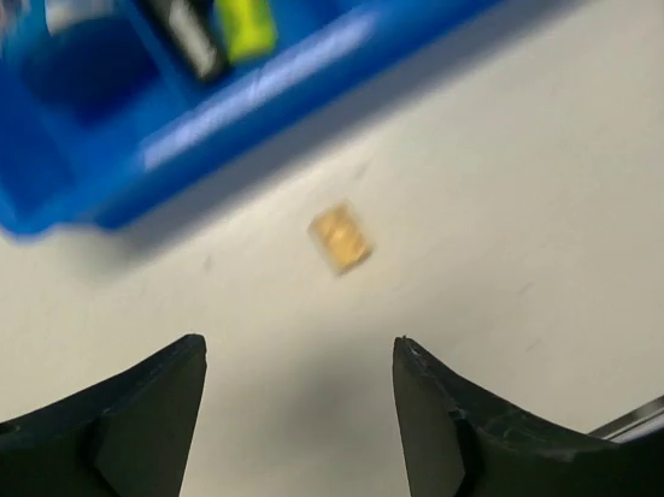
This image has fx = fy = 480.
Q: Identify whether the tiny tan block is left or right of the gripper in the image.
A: right
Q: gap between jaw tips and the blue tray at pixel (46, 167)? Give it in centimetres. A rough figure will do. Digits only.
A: 17
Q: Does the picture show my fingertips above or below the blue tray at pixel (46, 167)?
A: below
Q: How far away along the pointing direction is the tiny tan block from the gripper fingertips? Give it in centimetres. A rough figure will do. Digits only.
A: 11
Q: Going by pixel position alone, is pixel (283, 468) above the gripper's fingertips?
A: no
